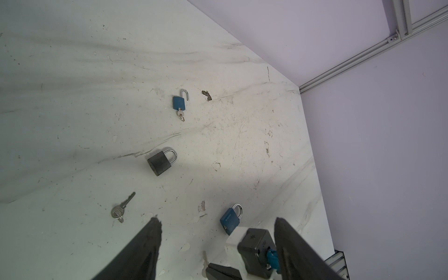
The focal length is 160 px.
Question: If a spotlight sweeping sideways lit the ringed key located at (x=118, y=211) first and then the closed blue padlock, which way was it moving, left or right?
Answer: Right

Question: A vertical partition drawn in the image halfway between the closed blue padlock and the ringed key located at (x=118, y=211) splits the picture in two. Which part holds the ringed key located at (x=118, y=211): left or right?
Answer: Left

